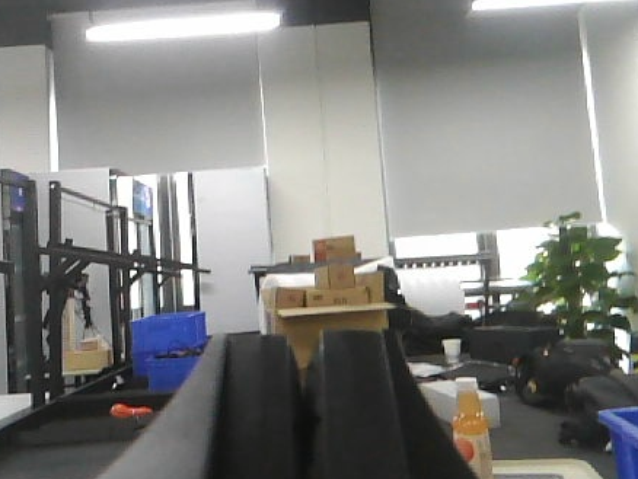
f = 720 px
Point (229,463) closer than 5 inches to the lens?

Yes

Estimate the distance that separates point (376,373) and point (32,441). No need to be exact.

My estimate is 103 inches.

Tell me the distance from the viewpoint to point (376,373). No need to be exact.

Point (376,373) sits about 4 inches away.

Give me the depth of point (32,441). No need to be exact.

I'd estimate 97 inches.

